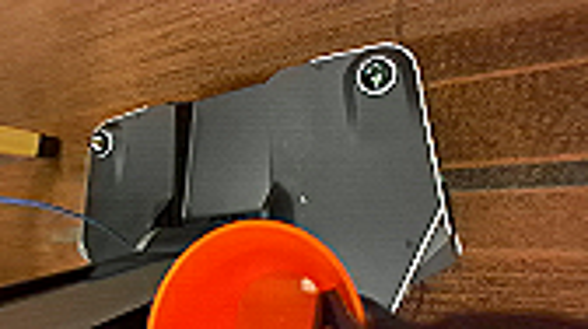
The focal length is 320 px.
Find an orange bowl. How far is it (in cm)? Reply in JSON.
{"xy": [250, 281], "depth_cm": 17.2}
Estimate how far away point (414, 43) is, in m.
0.696
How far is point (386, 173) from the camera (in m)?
0.412
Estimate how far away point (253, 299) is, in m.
0.170
